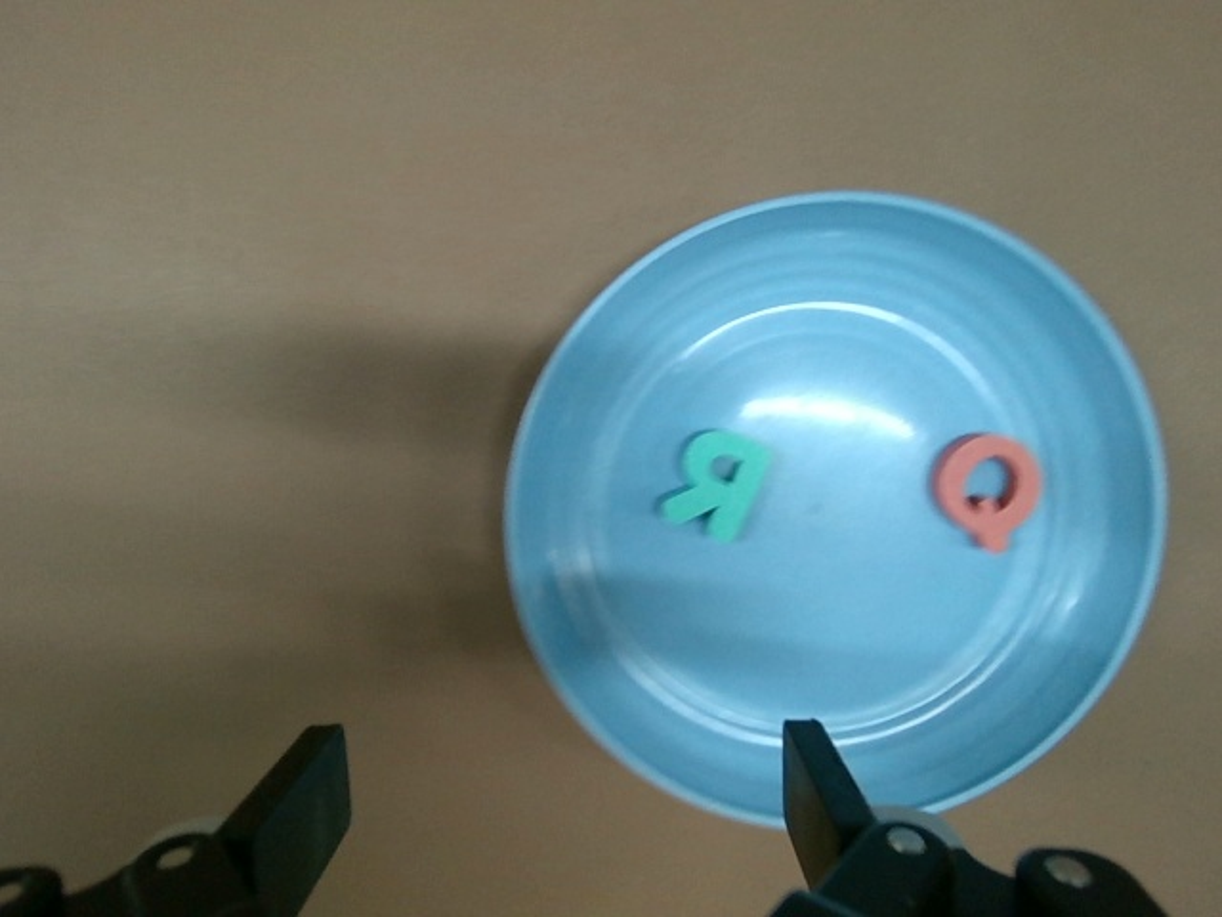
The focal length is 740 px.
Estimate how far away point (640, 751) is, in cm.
23.7
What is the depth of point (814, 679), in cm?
24.8
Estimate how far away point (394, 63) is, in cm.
23.7
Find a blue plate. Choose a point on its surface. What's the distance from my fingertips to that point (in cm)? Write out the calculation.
Where the fingertips would meet: at (566, 730), depth ≈ 16.4 cm
Blue plate: at (575, 633), depth ≈ 23.9 cm
Forward = object depth - fingertip depth = 23.9 - 16.4 = 7.5 cm
Right of the fingertips ≈ -0.2 cm
Down from the fingertips ≈ -0.4 cm
Total distance = √(forward² + right² + down²) = √(7.5² + (-0.2)² + (-0.4)²) = 7.5 cm
